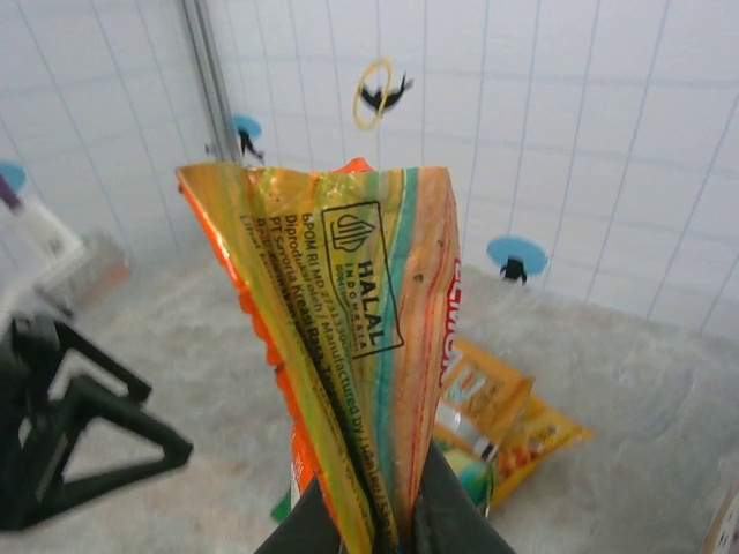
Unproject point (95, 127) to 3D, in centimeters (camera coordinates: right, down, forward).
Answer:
(-42.3, -22.8, 67.9)

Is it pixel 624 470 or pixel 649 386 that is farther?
pixel 649 386

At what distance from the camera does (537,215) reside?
619 mm

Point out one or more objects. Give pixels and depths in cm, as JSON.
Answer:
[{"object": "orange packet", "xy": [345, 323], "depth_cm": 6.5}]

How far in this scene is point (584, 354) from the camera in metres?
0.533

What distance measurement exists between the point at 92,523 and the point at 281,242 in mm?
466

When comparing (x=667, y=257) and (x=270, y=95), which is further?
(x=270, y=95)

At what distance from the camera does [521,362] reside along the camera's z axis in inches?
20.79

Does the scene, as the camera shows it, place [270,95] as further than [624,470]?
Yes

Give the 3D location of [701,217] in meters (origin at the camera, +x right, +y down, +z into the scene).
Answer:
(0.375, -0.069, 0.512)

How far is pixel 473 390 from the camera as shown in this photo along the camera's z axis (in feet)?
1.386

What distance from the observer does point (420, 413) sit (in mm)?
66

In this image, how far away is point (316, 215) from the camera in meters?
0.065

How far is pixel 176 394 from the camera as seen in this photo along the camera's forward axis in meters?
0.519

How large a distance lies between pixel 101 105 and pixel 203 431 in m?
0.523

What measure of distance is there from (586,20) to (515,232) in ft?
0.894

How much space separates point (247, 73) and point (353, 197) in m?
0.812

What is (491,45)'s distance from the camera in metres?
0.542
